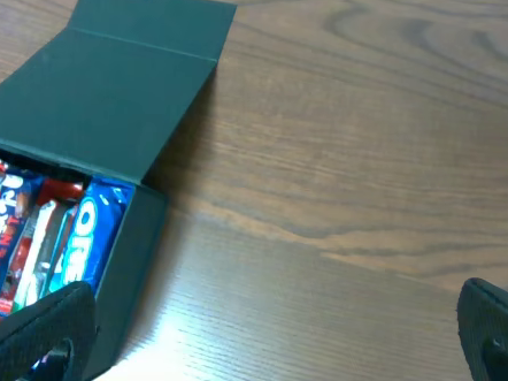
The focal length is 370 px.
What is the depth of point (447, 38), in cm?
42.1
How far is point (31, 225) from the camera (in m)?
0.35
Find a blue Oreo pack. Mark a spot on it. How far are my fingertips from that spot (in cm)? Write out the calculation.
Where the fingertips would meet: at (270, 309), depth ≈ 9.5 cm
Blue Oreo pack: at (102, 206), depth ≈ 32.6 cm
Ahead = object depth − fingertip depth = 32.6 − 9.5 = 23.1 cm
Right of the fingertips ≈ -14.8 cm
Down from the fingertips ≈ -0.4 cm
Total distance = √(ahead² + right² + down²) = √(23.1² + (-14.8)² + (-0.4)²) = 27.4 cm
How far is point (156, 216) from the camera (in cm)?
38.2
